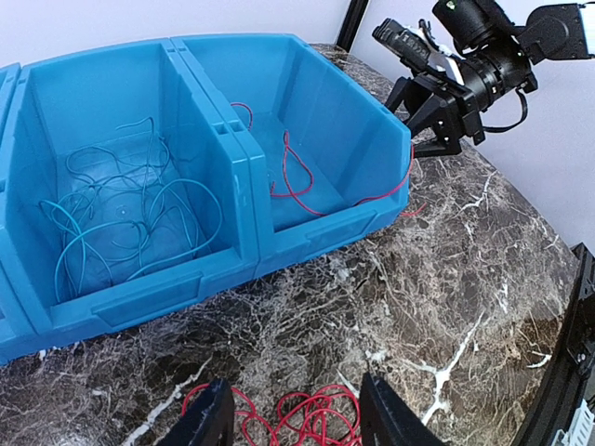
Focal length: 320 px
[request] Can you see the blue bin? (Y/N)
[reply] Y.
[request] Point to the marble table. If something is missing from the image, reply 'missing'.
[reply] (446, 279)
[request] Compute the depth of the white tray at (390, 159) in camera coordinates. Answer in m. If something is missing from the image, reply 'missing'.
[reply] missing
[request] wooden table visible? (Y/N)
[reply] N.
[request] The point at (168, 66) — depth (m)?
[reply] 0.247 m.
